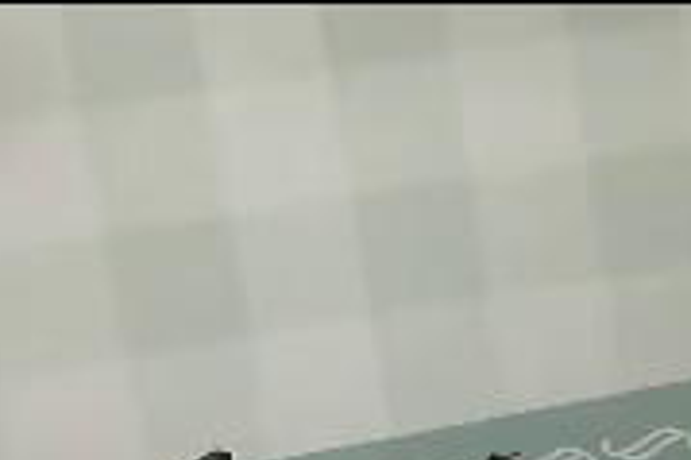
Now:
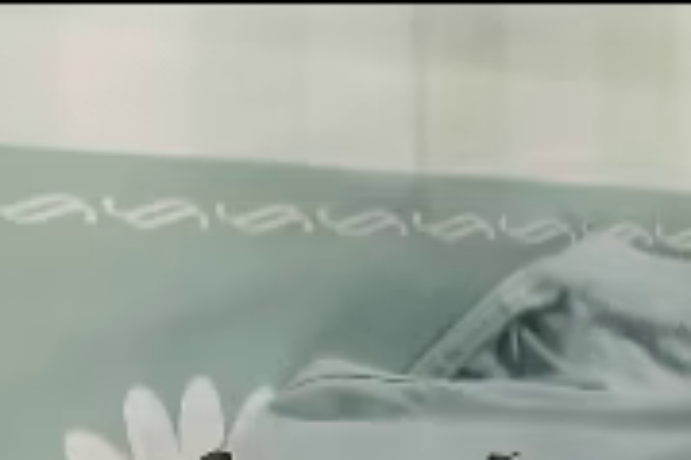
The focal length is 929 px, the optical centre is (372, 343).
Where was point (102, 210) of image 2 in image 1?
out of view
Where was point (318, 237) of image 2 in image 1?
out of view
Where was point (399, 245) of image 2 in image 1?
out of view
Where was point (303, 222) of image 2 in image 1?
out of view
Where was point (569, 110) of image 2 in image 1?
[576, 320]
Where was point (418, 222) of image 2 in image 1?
out of view
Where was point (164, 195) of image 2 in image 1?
out of view
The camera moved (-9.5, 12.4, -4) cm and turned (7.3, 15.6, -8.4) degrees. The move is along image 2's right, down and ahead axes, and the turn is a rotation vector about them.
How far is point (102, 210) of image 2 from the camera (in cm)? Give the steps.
Match in image 1: out of view, so can't triangulate
Depth ≈ 28.3 cm
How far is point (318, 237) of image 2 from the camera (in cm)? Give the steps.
Match in image 1: out of view, so can't triangulate
Depth ≈ 30.9 cm
